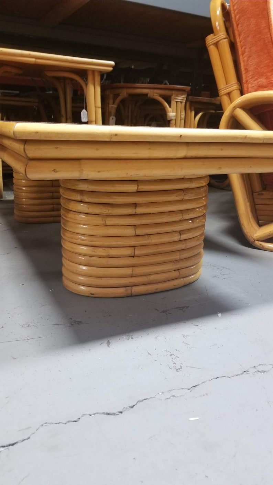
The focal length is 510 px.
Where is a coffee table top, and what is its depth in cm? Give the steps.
Position in the image: (145, 87)
Edges: (101, 86), (190, 88)
Size in the image = √((190 − 101)² + (88 − 86)²) = 89 px
Real size ≈ 73.0 cm
Distance from the camera = focal length × real size ÷ size in the image = 510 × 73.0 ÷ 89 = 418.3 cm
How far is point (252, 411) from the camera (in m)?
2.026
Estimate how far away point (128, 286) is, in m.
2.557
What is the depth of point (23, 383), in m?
2.091
